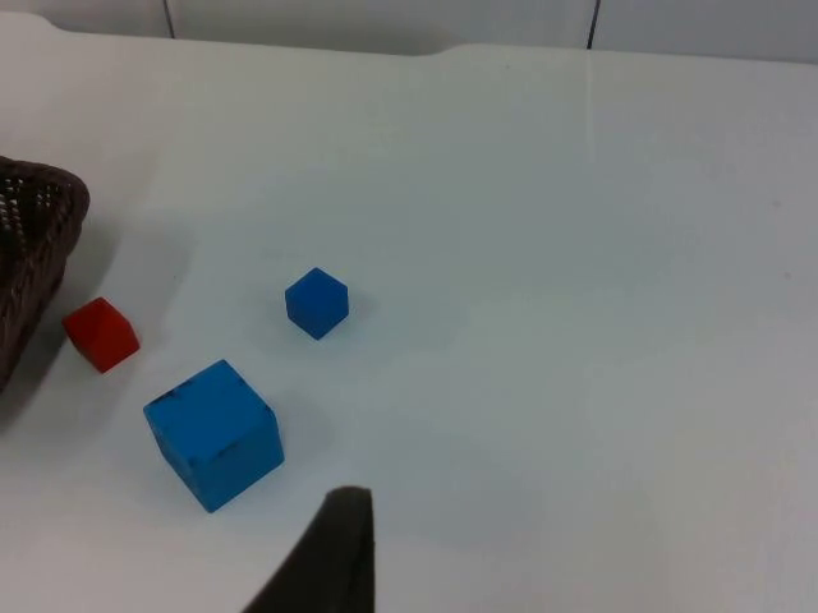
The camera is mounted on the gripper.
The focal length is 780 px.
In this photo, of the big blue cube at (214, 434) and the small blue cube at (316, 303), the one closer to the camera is the big blue cube.
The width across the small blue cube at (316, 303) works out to 4.2 centimetres.
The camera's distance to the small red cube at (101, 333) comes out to 46.5 centimetres.
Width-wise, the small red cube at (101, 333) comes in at 3.4 centimetres.
